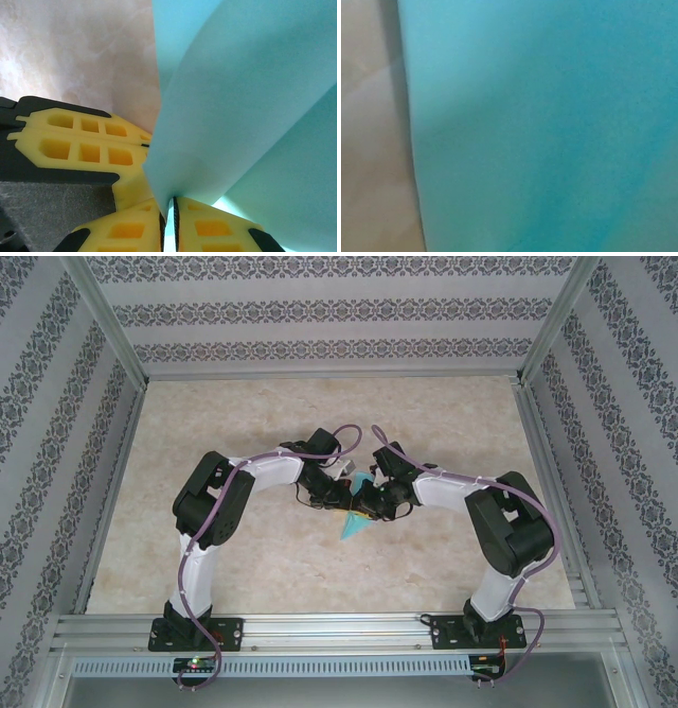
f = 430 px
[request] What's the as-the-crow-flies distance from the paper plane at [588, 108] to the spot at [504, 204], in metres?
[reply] The direct distance between the paper plane at [588, 108] and the spot at [504, 204] works out to 0.026 m.
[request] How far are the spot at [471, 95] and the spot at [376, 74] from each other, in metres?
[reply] Straight-line distance, the spot at [471, 95] to the spot at [376, 74]: 0.017 m.
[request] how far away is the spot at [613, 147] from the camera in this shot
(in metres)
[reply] The image puts the spot at [613, 147] at a depth of 0.096 m.
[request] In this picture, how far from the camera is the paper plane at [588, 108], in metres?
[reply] The z-distance from the camera to the paper plane at [588, 108] is 0.091 m.
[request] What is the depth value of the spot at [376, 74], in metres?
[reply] Looking through the camera, the spot at [376, 74] is about 0.066 m away.
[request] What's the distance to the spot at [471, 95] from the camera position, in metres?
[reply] The z-distance from the camera to the spot at [471, 95] is 0.076 m.
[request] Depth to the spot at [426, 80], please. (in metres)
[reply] From where the picture was taken, the spot at [426, 80] is about 0.071 m away.
